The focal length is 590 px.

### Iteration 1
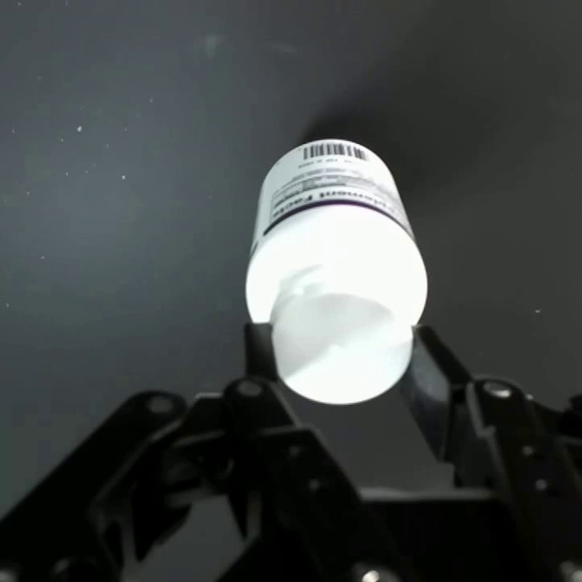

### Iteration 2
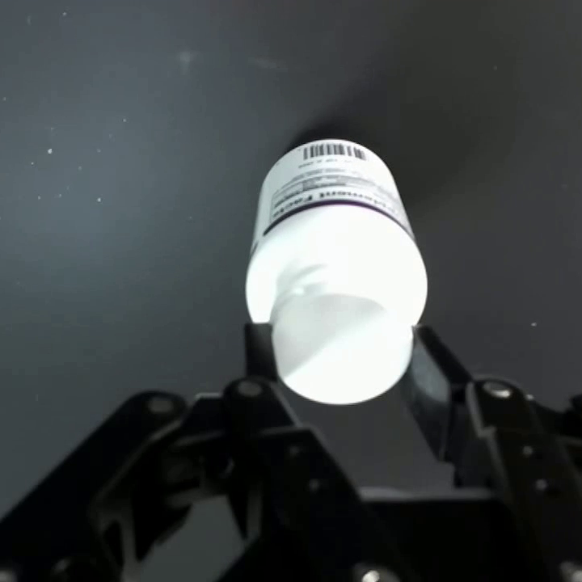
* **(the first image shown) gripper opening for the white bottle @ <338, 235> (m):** 0.05
